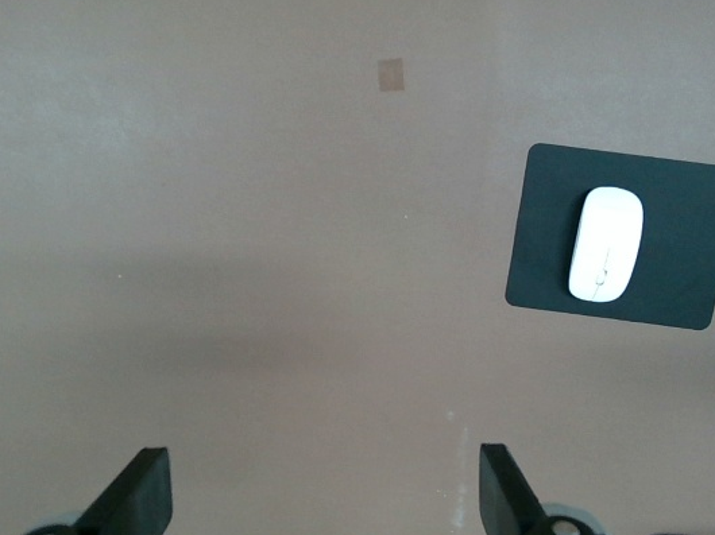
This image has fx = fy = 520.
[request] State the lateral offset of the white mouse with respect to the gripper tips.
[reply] 24.8 cm right
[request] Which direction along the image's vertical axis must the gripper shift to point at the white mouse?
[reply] Up
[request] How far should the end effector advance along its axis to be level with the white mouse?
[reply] 33.4 cm
